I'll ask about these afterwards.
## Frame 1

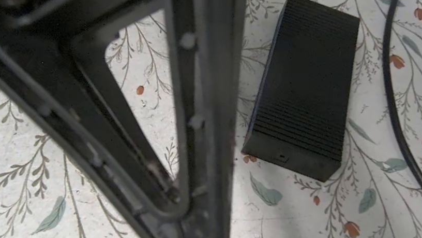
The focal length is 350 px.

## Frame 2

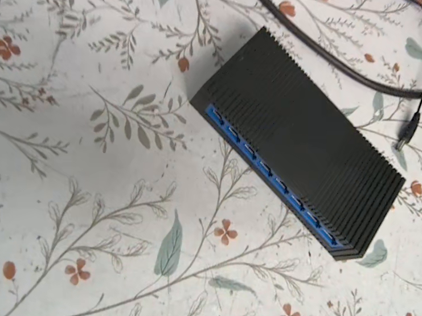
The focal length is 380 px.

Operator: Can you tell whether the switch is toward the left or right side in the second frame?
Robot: Right
